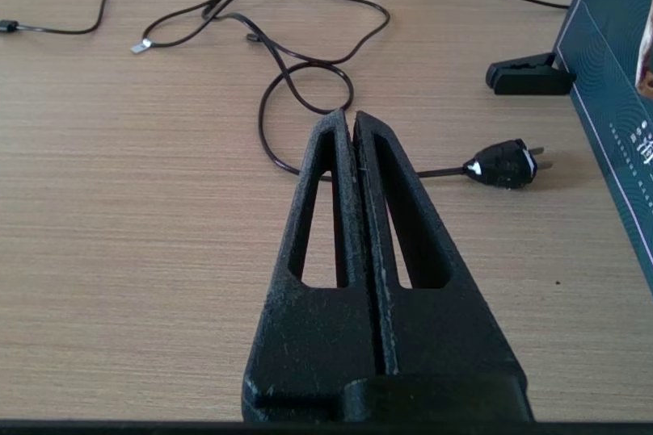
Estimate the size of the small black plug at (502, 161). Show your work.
Real span ≈ 4.1 cm
Endpoints: (475, 155), (538, 170)
Apparent span = √((538 - 475)² + (170 - 155)²) = 65 px
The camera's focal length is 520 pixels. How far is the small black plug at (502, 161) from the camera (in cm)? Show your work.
Depth = focal length · real span / apparent span = 520 · 4.1 / 65 = 32.8 cm
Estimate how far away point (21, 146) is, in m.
0.382
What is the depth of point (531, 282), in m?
0.303
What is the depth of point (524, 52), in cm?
44.3
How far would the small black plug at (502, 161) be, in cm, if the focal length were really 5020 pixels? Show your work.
Depth = focal length · real span / apparent span = 5020 · 4.1 / 65 = 316.6 cm
